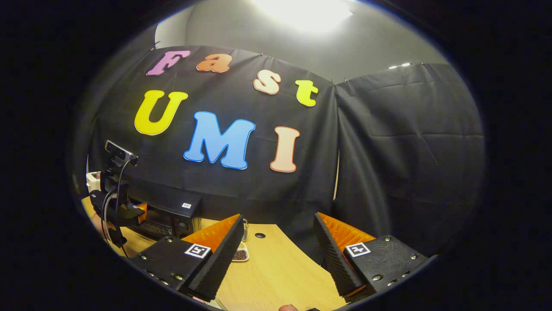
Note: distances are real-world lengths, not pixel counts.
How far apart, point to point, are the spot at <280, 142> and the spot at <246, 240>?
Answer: 60.9cm.
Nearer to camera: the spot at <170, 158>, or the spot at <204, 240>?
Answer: The spot at <204, 240>.
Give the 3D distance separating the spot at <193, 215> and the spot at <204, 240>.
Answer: 36.6cm.
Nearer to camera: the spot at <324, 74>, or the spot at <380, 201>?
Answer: The spot at <380, 201>.
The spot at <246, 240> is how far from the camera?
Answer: 49.0cm.
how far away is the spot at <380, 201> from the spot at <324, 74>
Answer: 133.4cm.
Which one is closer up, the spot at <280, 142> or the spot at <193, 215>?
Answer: The spot at <193, 215>.
